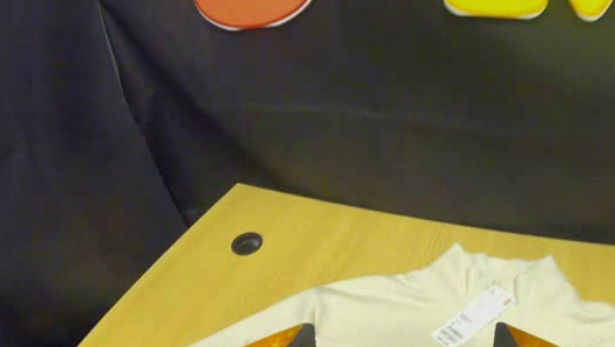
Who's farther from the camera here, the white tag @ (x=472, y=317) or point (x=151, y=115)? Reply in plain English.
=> Of the two, the white tag @ (x=472, y=317) and point (x=151, y=115), the farther is point (x=151, y=115).
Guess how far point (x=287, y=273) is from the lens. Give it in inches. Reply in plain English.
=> From where the picture was taken, point (x=287, y=273) is about 22 in away.
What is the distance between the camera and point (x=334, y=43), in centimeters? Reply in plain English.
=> Point (x=334, y=43) has a depth from the camera of 54 cm.
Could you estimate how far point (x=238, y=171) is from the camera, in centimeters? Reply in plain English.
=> Measured from the camera, point (x=238, y=171) is 82 cm away.
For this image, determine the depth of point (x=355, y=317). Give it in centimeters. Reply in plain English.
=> Along the camera's viewing axis, point (x=355, y=317) is 45 cm out.
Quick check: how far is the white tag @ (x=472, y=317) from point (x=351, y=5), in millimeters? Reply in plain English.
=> Measured in 3D, the distance from the white tag @ (x=472, y=317) to point (x=351, y=5) is 509 mm.
